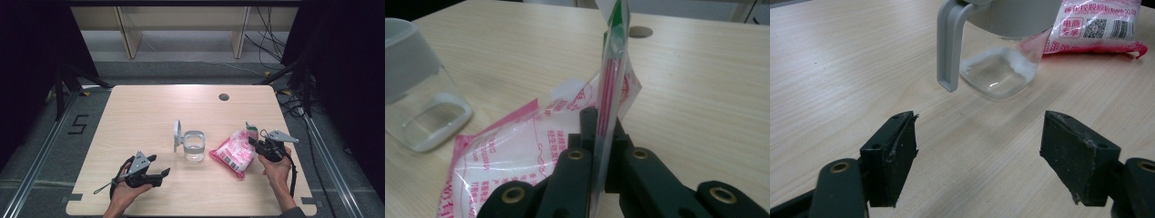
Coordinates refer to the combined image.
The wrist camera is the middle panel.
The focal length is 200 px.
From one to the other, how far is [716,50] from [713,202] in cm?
30.1

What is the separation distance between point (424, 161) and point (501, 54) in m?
0.202

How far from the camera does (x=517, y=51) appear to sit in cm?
33.7

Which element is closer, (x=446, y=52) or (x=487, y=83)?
(x=487, y=83)

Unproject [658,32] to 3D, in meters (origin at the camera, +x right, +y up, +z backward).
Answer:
(0.138, 0.131, -0.336)

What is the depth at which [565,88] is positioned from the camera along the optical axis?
246mm

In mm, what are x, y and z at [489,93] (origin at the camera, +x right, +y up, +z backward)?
(-116, 21, -262)

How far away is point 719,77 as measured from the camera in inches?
9.36

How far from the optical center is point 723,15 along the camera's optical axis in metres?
1.731

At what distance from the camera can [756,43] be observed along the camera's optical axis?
0.281m

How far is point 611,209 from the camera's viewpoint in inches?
5.81

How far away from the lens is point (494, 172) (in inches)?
6.14

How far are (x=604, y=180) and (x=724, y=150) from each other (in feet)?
0.491

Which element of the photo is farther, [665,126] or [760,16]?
[760,16]

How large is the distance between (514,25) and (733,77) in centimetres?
40.0

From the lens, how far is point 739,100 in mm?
209

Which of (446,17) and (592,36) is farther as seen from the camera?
(446,17)

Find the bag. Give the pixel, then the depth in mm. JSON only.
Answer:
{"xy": [535, 150], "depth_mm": 170}
